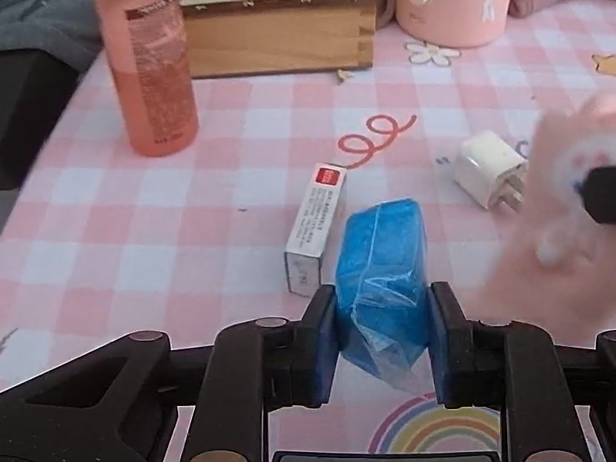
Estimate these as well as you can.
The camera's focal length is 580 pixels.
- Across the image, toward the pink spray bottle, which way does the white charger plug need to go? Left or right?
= left
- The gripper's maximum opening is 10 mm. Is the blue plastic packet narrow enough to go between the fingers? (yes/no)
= no
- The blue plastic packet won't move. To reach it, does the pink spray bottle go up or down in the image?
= down
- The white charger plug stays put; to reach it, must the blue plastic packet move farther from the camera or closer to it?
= farther
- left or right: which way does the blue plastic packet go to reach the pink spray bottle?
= left
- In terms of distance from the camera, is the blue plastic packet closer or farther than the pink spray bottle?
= closer
